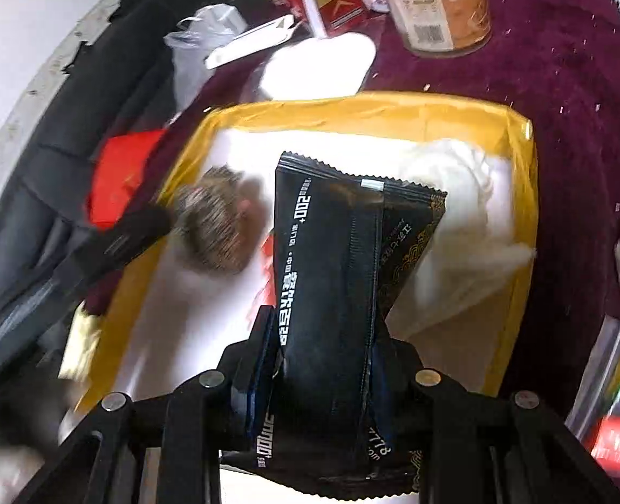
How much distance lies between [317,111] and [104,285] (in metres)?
0.268

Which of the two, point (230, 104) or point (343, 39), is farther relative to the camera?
point (230, 104)

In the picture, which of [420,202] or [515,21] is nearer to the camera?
[420,202]

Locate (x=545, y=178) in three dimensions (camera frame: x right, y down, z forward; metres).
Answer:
(0.126, -0.037, 0.141)

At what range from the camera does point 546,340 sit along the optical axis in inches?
4.64

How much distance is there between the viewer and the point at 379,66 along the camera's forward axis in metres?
0.231

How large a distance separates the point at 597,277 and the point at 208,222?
21.0 centimetres

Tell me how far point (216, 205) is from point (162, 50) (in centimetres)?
115.7

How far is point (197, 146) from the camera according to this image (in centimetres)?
23.9

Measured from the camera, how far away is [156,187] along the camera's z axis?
1.013 ft

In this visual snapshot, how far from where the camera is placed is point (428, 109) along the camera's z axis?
0.148 metres

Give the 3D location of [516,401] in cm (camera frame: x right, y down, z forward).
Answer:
(5.1, 3.8, 6.5)

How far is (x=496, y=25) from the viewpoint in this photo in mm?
191

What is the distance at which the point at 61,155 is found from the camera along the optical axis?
82.4 cm

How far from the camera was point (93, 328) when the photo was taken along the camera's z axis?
10.48 inches

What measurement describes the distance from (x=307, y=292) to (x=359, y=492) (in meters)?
0.071

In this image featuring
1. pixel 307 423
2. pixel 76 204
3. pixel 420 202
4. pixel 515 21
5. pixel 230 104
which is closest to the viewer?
pixel 307 423

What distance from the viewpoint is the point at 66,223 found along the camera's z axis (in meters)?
0.860

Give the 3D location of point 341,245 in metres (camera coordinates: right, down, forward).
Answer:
(0.010, -0.002, 0.106)

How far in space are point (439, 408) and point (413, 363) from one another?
0.021 metres

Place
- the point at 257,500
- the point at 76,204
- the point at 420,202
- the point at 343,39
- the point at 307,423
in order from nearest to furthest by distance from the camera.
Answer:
the point at 307,423
the point at 420,202
the point at 257,500
the point at 343,39
the point at 76,204

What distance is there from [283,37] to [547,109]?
261 mm

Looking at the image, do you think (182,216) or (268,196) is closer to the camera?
(182,216)
